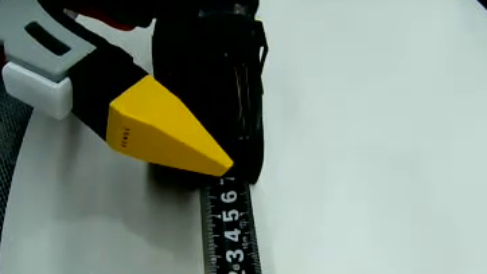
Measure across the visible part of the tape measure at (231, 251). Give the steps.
Actual span: about 2.2 cm
Edges: (205, 255), (257, 248)
Span in pixels = sqrt((257 - 205)^2 + (255 - 248)^2) = 52 px
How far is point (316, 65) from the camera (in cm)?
18.7
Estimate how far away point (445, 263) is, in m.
0.118
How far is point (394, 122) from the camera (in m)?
0.161
